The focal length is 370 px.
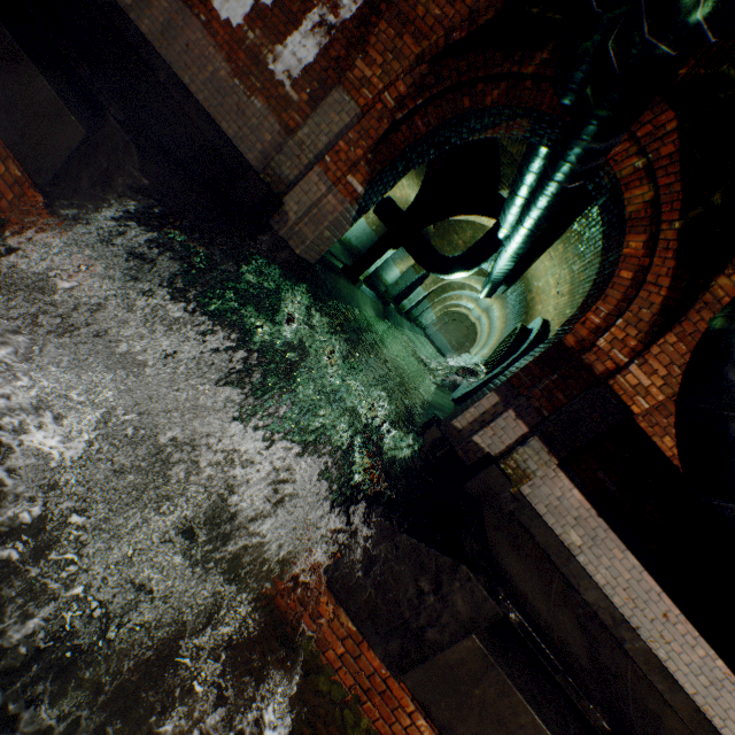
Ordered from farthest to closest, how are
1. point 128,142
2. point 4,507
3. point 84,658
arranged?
point 4,507 → point 84,658 → point 128,142

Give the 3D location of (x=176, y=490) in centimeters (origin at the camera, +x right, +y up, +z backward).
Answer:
(-179, -116, -344)

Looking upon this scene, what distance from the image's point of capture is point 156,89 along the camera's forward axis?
5199mm

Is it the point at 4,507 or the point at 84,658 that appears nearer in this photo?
the point at 84,658

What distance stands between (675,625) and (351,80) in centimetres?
783

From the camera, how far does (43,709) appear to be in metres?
3.69

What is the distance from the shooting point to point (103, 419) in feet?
11.7

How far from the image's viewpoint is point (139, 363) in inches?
136

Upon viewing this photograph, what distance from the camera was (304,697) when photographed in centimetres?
304

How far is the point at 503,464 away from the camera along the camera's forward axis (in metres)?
4.59

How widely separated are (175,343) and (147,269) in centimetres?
66

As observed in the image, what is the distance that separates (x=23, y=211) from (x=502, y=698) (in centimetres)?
570

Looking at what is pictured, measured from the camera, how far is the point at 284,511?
2.90 meters

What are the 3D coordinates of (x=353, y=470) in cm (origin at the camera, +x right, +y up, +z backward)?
(-12, -85, -304)

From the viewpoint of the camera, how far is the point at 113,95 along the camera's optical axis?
4.18 metres

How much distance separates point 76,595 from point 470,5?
755 centimetres

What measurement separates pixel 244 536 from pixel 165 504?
3.14 ft

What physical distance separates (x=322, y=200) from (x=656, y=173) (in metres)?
4.01

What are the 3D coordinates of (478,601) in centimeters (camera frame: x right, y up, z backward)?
(79, -166, -260)

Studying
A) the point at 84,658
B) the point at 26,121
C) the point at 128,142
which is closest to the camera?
the point at 128,142

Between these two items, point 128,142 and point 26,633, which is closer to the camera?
point 128,142

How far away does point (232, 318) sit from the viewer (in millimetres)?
3828
